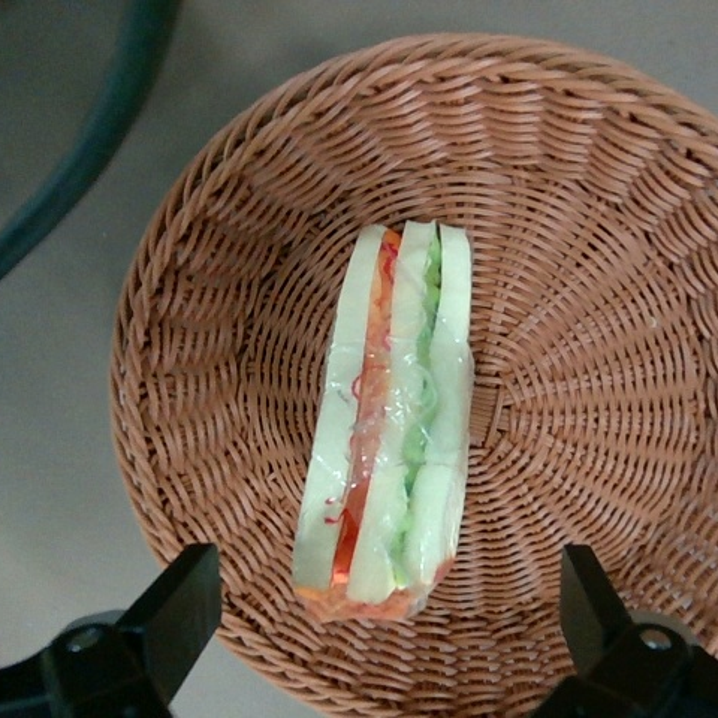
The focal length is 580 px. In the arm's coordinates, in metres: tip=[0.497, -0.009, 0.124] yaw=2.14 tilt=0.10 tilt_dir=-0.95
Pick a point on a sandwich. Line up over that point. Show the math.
Sandwich: at (389, 428)
Where the gripper would land: (397, 544)
Error right in the picture ≈ -0.006 m
Error up in the picture ≈ 0.028 m
Picture right, in the arm's axes = (cos(yaw), sin(yaw)) = (cos(2.14), sin(2.14)) = (-0.539, 0.842)
Picture up, in the arm's axes = (-sin(yaw), cos(yaw)) = (-0.842, -0.539)
Move = error right · picture right + error up · picture up = -0.006 · (-0.539, 0.842) + 0.028 · (-0.842, -0.539) = (-0.020, -0.020) m
Target = tip + move = (0.497, -0.009) + (-0.020, -0.020) = (0.477, -0.029) m
Length of the move = √((-0.020)² + (-0.020)²) = 0.028 m
Lined up before the move (within 0.02 m)? 0.028 ≥ 0.02, so no
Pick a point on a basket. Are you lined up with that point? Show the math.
Basket: at (675, 225)
Where the gripper would land: (397, 544)
Error right in the picture ≈ 0.099 m
Error up in the picture ≈ 0.096 m
Picture right, in the arm's axes = (cos(yaw), sin(yaw)) = (cos(2.14), sin(2.14)) = (-0.539, 0.842)
Picture up, in the arm's axes = (-sin(yaw), cos(yaw)) = (-0.842, -0.539)
Move = error right · picture right + error up · picture up = 0.099 · (-0.539, 0.842) + 0.096 · (-0.842, -0.539) = (-0.134, 0.032) m
Target = tip + move = (0.497, -0.009) + (-0.134, 0.032) = (0.363, 0.023) m
Length of the move = √((-0.134)² + 0.032²) = 0.138 m
Lined up (within 0.02 m)? 0.138 ≥ 0.02, so no
